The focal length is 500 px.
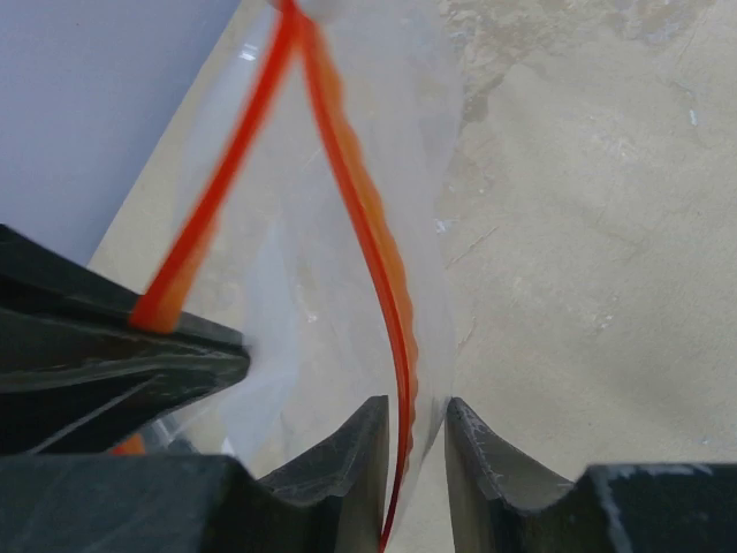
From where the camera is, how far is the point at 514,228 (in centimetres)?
29.6

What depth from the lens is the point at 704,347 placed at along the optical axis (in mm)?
227

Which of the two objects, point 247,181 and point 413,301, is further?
point 247,181

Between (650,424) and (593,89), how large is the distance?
0.19 metres

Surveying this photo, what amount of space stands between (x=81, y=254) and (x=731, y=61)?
59.7cm

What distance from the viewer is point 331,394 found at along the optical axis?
34.4 cm

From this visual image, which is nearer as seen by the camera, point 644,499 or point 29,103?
point 644,499

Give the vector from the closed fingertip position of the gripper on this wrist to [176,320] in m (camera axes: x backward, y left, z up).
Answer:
(-0.001, 0.067, 0.025)

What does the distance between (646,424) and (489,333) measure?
0.10 meters

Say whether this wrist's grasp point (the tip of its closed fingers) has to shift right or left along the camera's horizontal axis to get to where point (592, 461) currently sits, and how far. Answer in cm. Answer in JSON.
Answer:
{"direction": "right", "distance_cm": 10.2}

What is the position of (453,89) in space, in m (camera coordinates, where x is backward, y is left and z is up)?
(-0.340, -0.059, 0.129)

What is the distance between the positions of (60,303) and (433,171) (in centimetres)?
25.7

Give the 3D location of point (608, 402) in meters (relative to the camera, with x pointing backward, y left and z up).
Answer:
(-0.247, -0.125, -0.066)

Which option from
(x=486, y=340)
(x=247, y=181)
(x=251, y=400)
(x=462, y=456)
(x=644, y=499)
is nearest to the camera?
(x=644, y=499)

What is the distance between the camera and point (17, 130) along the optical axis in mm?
467

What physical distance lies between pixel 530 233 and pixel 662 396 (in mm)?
114

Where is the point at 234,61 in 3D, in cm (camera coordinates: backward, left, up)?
(-48.2, 12.4, 20.0)

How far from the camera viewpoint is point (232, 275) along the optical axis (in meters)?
0.42

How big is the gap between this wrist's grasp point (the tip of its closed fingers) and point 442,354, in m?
0.16

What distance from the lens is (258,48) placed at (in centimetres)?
46.7

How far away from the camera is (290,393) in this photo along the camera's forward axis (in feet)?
1.19

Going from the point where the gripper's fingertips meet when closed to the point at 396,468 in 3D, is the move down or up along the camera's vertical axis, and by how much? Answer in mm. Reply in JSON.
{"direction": "down", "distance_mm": 81}

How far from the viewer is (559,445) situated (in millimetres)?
256

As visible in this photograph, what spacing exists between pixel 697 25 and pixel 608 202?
0.11 meters

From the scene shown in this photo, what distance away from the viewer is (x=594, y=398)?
251 mm

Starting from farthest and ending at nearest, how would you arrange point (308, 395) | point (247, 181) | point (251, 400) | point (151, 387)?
point (247, 181), point (251, 400), point (308, 395), point (151, 387)

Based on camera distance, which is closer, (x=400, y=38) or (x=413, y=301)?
(x=413, y=301)
